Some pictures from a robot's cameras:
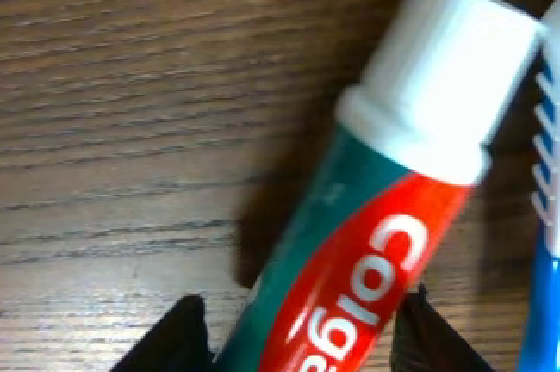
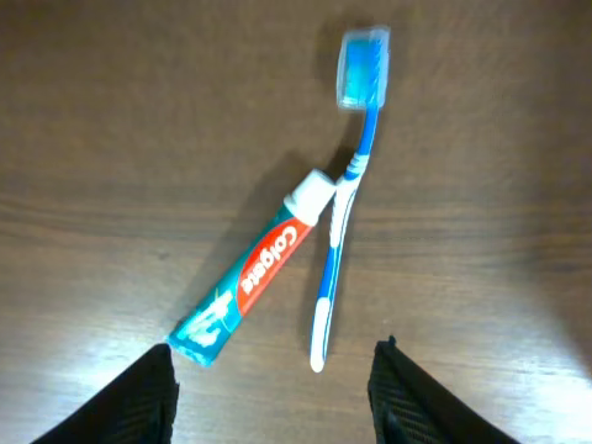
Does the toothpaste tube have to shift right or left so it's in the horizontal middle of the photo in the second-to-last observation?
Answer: Left.
